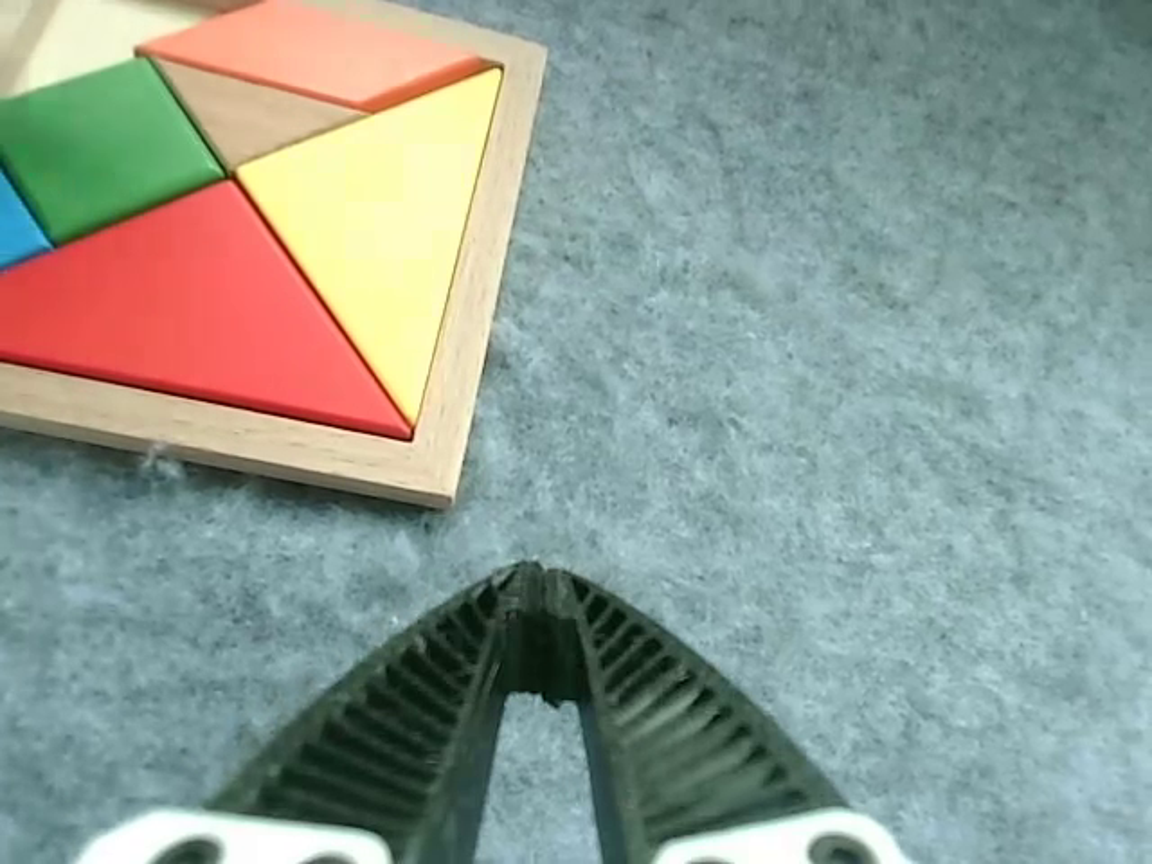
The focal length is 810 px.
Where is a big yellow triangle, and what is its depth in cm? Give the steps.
Position in the image: (366, 202)
Edges: (250, 196), (458, 247)
Apparent size = √((458 − 250)² + (247 − 196)²) = 214 px
Actual size ≈ 4.4 cm
Depth = focal length × actual size / apparent size = 810 × 4.4 / 214 = 16.7 cm
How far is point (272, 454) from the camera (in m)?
0.152
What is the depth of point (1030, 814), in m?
0.167
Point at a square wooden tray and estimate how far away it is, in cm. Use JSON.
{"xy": [65, 405], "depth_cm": 14.7}
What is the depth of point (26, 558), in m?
0.144
